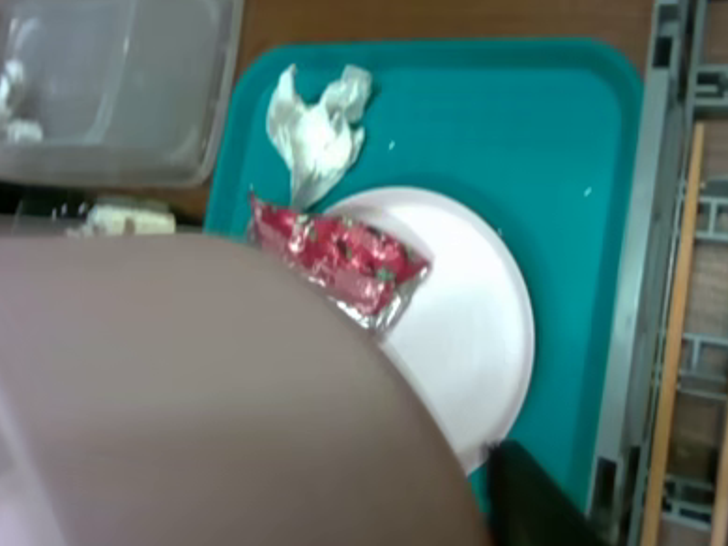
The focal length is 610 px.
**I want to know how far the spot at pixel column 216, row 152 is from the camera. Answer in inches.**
19.1 in

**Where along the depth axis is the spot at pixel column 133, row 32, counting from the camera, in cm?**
40.7 cm

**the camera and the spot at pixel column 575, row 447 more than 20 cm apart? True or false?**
true

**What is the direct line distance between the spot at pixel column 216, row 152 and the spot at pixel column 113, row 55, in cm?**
10.5 cm

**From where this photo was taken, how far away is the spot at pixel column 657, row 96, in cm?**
23.9 cm

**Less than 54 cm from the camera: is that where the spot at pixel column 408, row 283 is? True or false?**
true

